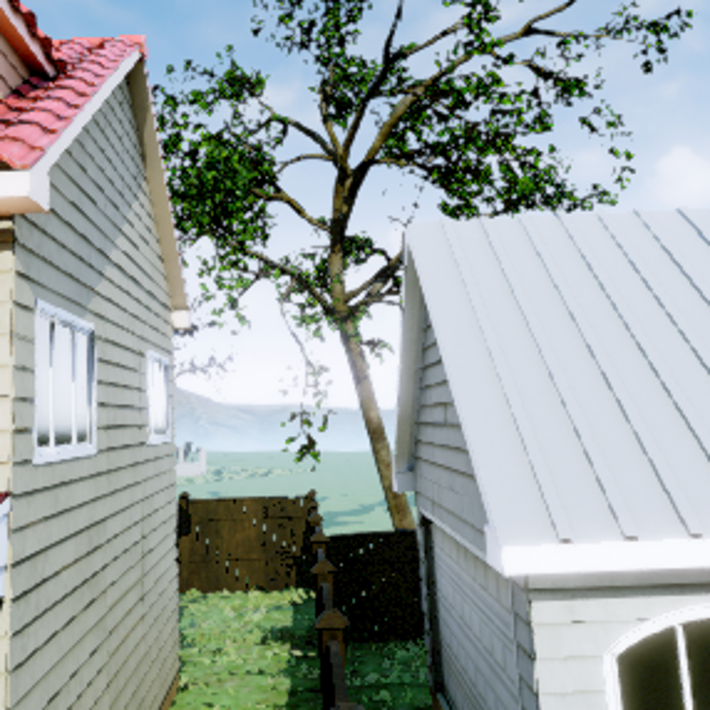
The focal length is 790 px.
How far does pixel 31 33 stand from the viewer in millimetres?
7434

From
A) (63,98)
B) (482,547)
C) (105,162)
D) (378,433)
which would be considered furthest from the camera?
(378,433)

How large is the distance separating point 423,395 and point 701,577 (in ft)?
16.7

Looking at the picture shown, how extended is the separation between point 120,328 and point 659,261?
21.0 ft

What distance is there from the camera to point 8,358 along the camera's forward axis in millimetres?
5997

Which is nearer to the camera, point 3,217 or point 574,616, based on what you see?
point 3,217

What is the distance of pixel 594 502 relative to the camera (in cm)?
642

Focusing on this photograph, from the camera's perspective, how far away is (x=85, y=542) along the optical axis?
315 inches

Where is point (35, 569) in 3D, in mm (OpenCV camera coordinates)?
(-2638, 1742, 6476)

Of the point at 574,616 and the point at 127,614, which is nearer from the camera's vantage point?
the point at 574,616

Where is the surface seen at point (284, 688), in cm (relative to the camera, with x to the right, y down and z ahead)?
(-123, 541, 1353)

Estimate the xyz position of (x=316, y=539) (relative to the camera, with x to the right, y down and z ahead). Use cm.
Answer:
(-70, 300, 1347)

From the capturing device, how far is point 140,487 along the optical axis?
1081 centimetres

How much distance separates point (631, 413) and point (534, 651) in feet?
6.98

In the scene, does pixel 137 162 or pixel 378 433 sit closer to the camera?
pixel 137 162

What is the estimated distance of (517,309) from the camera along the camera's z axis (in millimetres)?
8398

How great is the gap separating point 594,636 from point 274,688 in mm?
8217

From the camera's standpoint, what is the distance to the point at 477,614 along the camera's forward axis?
9.12 meters

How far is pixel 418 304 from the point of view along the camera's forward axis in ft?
34.5

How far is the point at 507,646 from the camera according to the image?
310 inches

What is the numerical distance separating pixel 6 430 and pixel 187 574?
16.0 m

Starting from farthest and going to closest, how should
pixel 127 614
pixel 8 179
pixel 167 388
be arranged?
pixel 167 388, pixel 127 614, pixel 8 179

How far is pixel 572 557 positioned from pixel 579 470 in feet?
2.68
